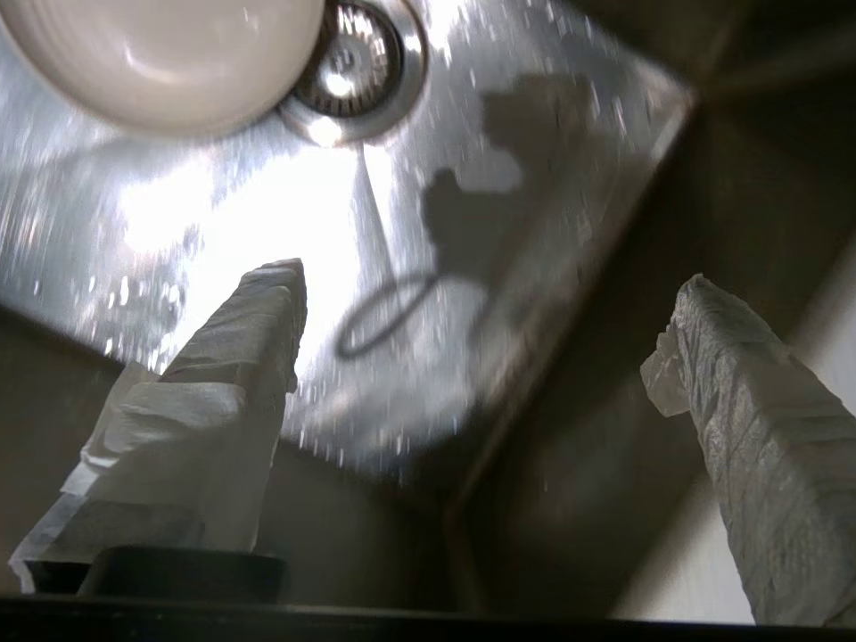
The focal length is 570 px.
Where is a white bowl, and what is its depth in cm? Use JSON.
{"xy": [177, 68], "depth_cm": 36.0}
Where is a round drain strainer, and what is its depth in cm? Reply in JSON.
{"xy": [356, 92], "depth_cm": 38.4}
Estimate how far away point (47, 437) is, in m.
0.330
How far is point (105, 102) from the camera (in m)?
0.359
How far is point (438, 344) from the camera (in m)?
0.427
